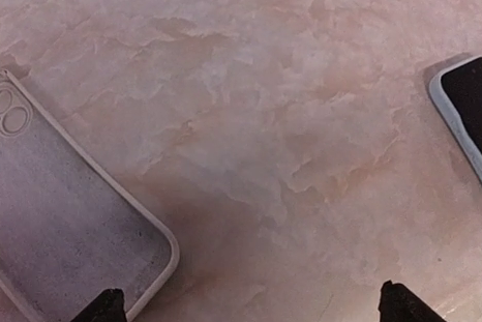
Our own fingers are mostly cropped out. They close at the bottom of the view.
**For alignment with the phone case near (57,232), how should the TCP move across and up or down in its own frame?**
left by 9.2 cm, down by 2.5 cm

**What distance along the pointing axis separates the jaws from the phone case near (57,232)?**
5.4 cm

